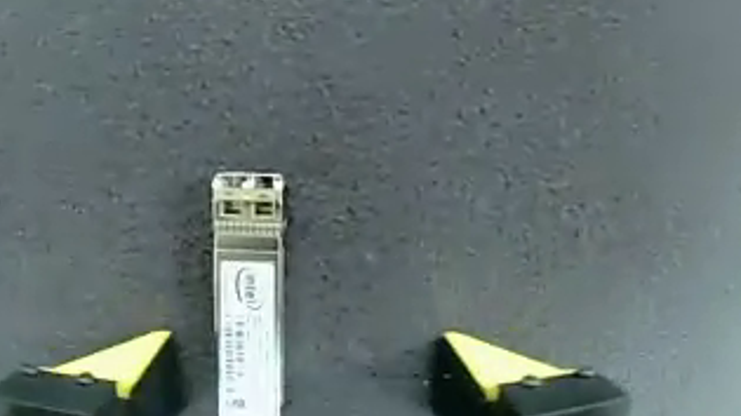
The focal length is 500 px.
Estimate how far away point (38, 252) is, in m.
0.099
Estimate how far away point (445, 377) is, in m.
0.091
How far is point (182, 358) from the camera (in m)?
0.098
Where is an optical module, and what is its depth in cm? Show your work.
Pixel: (248, 330)
Endpoints: (212, 302), (283, 302)
Size in the image = 283 − 212 = 71 px
Physical size ≈ 1.4 cm
Depth = focal length × physical size / size in the image = 500 × 1.4 / 71 = 9.9 cm
